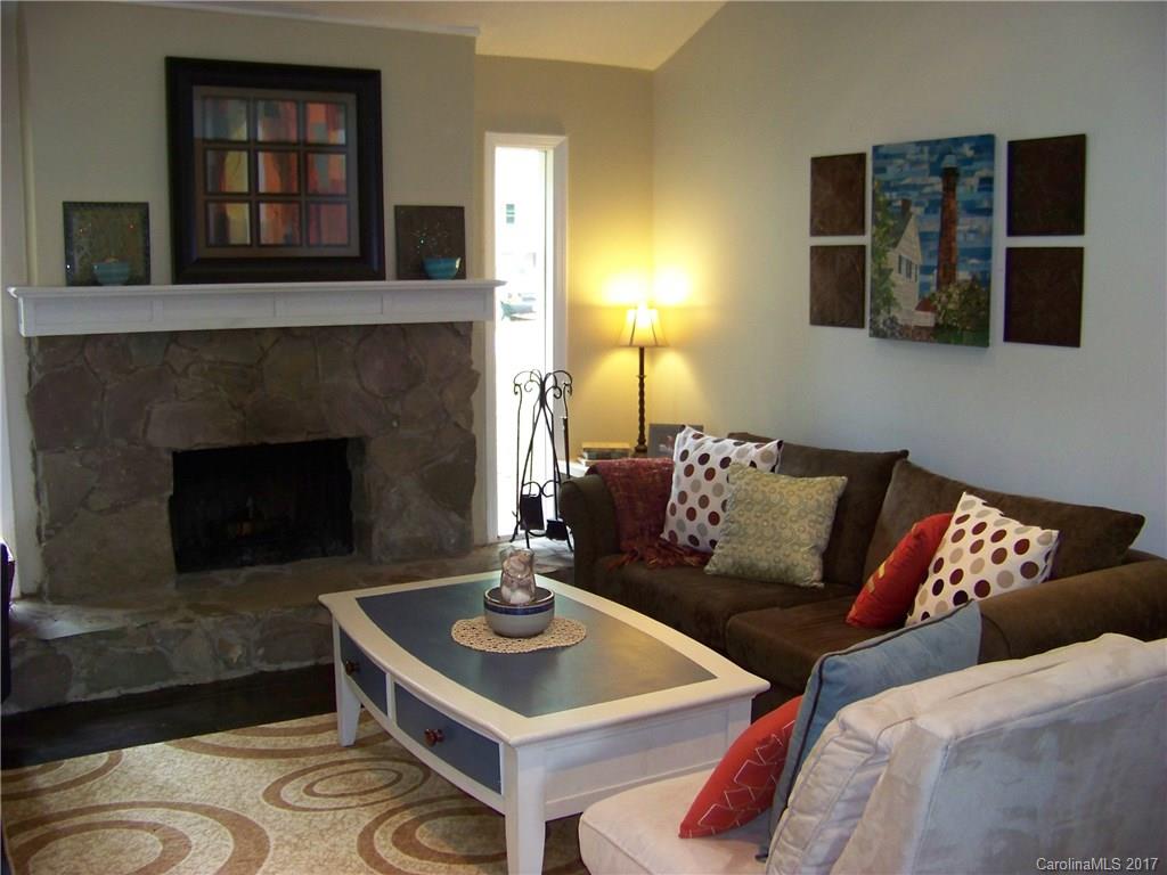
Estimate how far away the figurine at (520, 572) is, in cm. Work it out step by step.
Edge pixels: (520, 547), (516, 605)
Real size ≈ 16.8 cm
Size in pixels = √((520 − 516)² + (605 − 547)²) = 58 px
Focal length ≈ 1210 px
Depth = focal length × real size / size in pixels = 1210 × 16.8 / 58 = 350.5 cm
